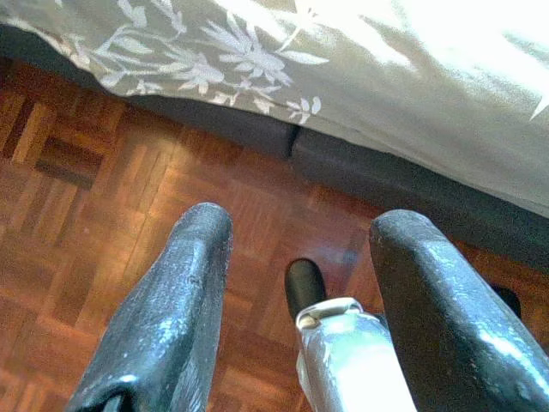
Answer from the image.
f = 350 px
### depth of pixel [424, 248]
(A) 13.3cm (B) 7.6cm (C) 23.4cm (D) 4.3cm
B

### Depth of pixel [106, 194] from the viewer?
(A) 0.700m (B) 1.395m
A

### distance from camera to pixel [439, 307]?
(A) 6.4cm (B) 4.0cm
A

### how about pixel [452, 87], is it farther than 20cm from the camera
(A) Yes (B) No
A

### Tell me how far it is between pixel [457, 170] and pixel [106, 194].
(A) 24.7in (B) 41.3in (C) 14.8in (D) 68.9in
A

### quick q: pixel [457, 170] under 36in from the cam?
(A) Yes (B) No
A

